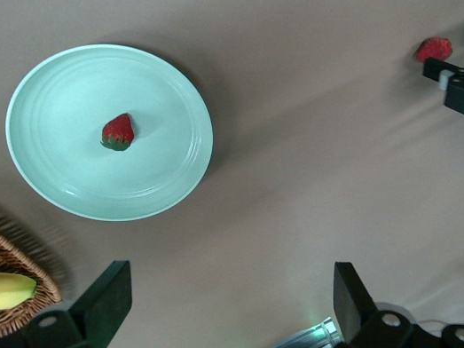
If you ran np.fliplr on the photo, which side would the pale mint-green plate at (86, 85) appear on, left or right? right
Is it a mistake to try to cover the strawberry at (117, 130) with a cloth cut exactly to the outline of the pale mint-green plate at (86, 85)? no
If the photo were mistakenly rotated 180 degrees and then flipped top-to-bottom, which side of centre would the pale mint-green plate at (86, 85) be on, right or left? right
